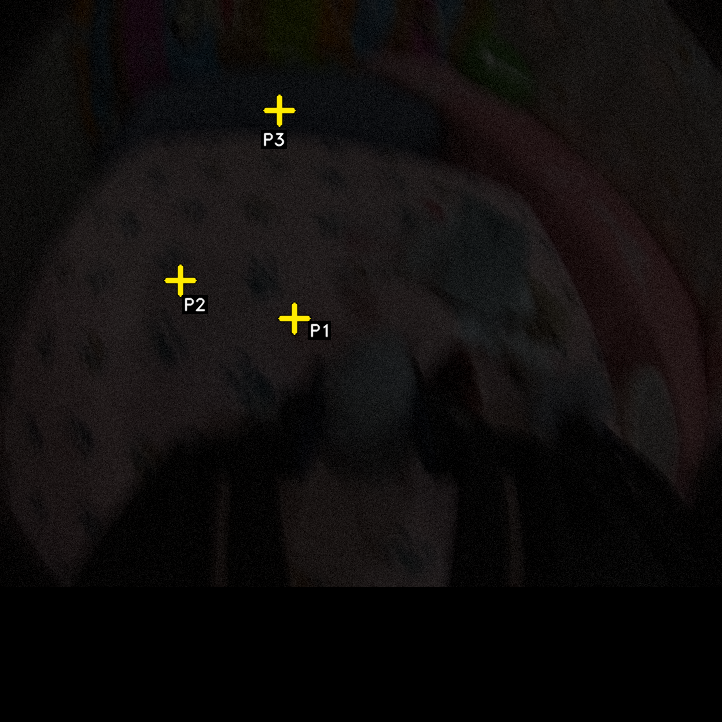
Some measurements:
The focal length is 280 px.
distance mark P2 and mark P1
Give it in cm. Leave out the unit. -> 9.9
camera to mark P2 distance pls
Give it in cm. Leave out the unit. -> 18.2
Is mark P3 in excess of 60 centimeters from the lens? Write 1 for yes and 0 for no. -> 0
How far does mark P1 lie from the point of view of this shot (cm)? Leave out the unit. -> 19.0
